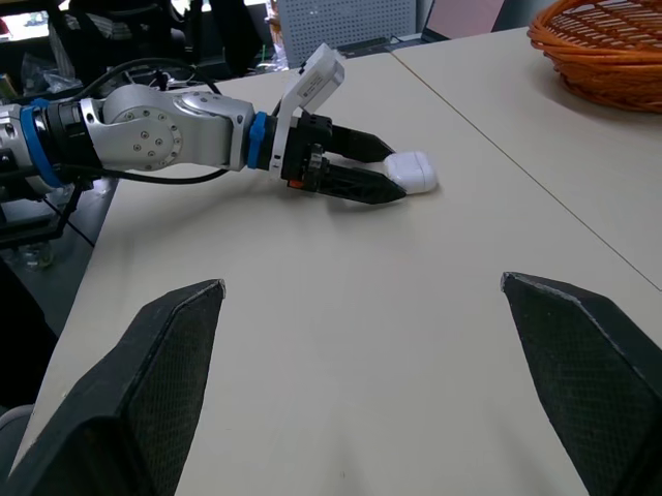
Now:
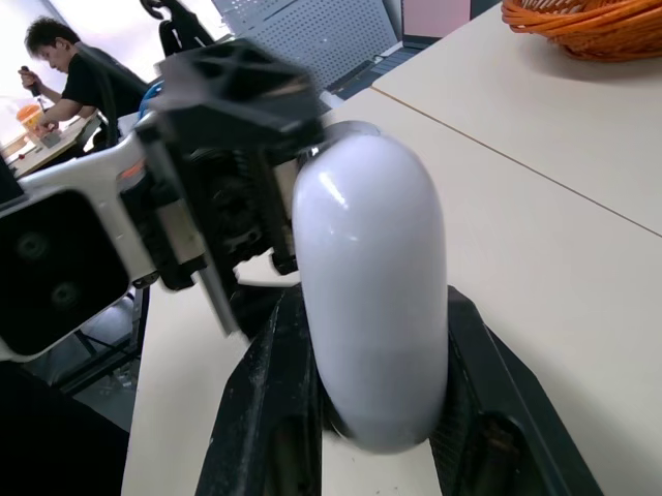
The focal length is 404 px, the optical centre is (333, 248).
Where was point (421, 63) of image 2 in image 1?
[441, 50]
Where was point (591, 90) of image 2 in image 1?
[572, 117]
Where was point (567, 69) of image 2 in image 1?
[560, 96]
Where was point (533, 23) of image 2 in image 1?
[551, 43]
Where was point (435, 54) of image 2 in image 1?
[456, 47]
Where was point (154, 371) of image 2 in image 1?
[121, 216]
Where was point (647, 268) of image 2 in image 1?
[570, 244]
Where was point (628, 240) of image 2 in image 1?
[564, 223]
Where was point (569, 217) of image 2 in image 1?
[526, 197]
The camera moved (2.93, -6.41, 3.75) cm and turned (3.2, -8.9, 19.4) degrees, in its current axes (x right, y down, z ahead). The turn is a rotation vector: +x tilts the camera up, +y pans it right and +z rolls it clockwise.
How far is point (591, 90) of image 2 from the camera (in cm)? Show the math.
Same point in image 1: (572, 117)
Lens distortion: small
Corrected for the turn = (572, 117) rotated by (-3.2, 8.9, -19.4) degrees = (597, 41)
Disparity in y = 41 − 90 = -49 px
Pixels from centre = 41 − 248 = -207 px
Depth = (focal length × move down − pixels from centre × move ahead) / disparity = (404 × (-6.41) − (-207) × 3.75) / (-49) = (-2589.64 − (-776.25)) / (-49) = -1813.39 / (-49) = 37.0 cm
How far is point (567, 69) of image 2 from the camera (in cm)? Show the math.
Same point in image 1: (560, 96)
Lens distortion: small
Corrected for the turn = (560, 96) rotated by (-3.2, 8.9, -19.4) degrees = (575, 26)
Disparity in y = 26 − 69 = -43 px
Pixels from centre = 26 − 248 = -222 px
Depth = (focal length × move down − pixels from centre × move ahead) / disparity = (404 × (-6.41) − (-222) × 3.75) / (-43) = (-2589.64 − (-832.5)) / (-43) = -1757.14 / (-43) = 40.9 cm
